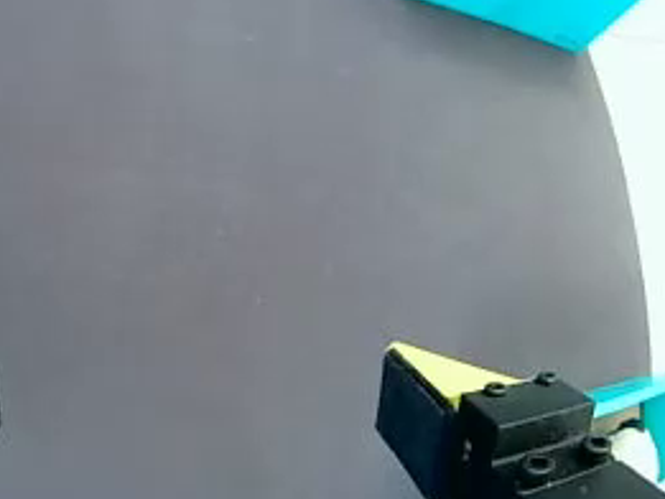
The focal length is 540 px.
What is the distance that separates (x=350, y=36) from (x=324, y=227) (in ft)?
0.621

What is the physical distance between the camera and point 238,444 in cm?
34.1

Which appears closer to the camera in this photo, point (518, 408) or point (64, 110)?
point (518, 408)

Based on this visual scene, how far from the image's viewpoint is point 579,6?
1.766 ft

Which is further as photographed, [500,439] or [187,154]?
[187,154]

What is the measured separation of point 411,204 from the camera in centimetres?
44.7

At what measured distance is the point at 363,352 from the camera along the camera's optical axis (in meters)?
0.396

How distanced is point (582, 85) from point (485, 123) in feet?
0.715

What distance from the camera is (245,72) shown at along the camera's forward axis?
0.411 m

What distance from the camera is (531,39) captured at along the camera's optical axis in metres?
0.597

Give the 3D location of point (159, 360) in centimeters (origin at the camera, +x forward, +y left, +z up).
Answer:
(33.1, 10.8, -7.4)

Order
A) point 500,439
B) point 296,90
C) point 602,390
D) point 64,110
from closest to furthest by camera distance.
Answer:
point 500,439 < point 64,110 < point 296,90 < point 602,390

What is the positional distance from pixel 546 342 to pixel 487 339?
7.7cm

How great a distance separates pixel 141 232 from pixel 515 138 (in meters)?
0.383

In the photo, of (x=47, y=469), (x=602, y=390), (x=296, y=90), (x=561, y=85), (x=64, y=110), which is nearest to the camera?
(x=47, y=469)

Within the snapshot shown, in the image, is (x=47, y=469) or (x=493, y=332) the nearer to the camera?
(x=47, y=469)

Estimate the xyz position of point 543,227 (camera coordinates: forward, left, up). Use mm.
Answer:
(513, -215, 14)

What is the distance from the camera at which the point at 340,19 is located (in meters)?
0.470

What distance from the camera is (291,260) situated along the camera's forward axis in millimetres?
388

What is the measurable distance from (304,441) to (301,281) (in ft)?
0.379

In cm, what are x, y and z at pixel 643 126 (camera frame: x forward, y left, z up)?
(67.4, -46.3, 14.9)

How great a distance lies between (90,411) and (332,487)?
0.176 m

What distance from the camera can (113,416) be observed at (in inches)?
12.22
